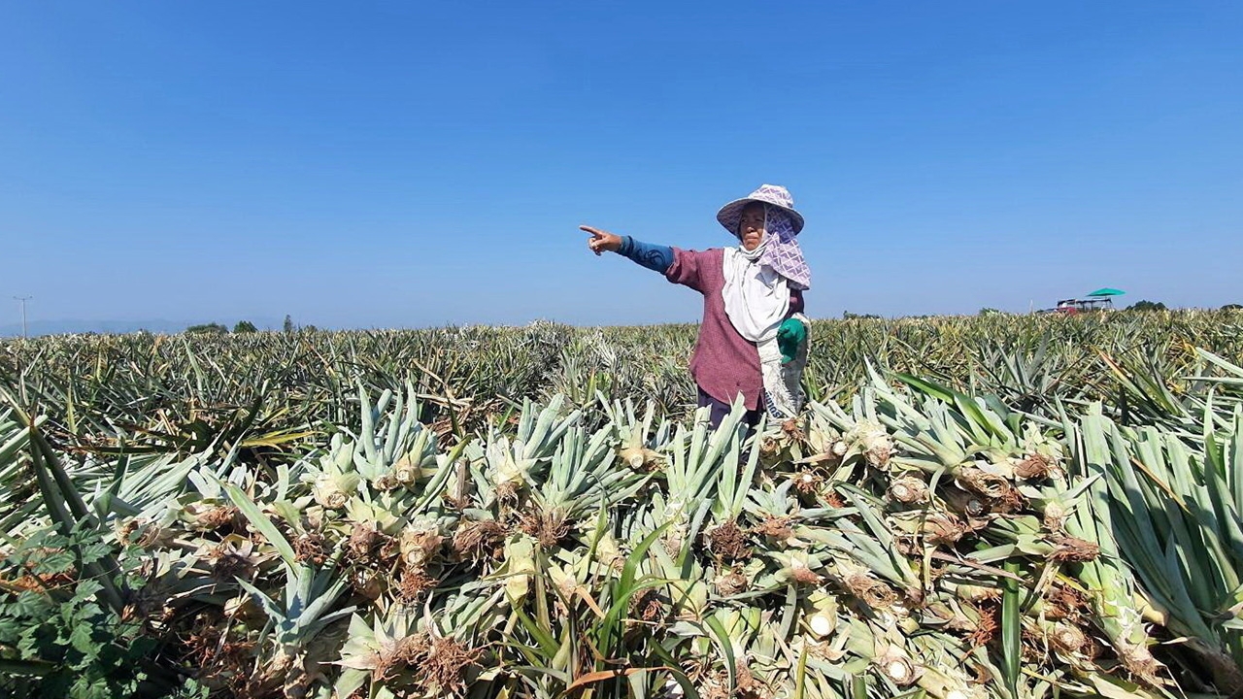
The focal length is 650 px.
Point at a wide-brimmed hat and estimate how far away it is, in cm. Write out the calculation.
Location: (764, 198)
Opposite edges: (716, 213), (793, 202)
Span in the image = √((793 − 716)² + (213 − 202)²) = 78 px
Physical span ≈ 32.1 cm
Distance from the camera = focal length × physical span / span in the image = 650 × 32.1 / 78 = 267.5 cm
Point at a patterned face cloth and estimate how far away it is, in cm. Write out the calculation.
Location: (785, 249)
Opposite edges: (766, 204), (803, 290)
Span in the image = √((803 − 766)² + (290 − 204)²) = 94 px
Physical span ≈ 38.7 cm
Distance from the camera = focal length × physical span / span in the image = 650 × 38.7 / 94 = 267.6 cm
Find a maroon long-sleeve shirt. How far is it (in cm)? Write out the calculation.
Location: (718, 332)
Opposite edges: (693, 250), (749, 410)
Span in the image = √((749 − 693)² + (410 − 250)²) = 170 px
Physical span ≈ 73.0 cm
Distance from the camera = focal length × physical span / span in the image = 650 × 73.0 / 170 = 279.1 cm
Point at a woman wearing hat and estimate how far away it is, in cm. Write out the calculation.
Location: (741, 304)
Opposite edges: (719, 212), (771, 416)
Span in the image = √((771 − 719)² + (416 − 212)²) = 211 px
Physical span ≈ 88.9 cm
Distance from the camera = focal length × physical span / span in the image = 650 × 88.9 / 211 = 273.9 cm
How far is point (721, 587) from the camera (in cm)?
134.7
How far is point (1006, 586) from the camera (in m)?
1.30
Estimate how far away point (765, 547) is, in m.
1.40
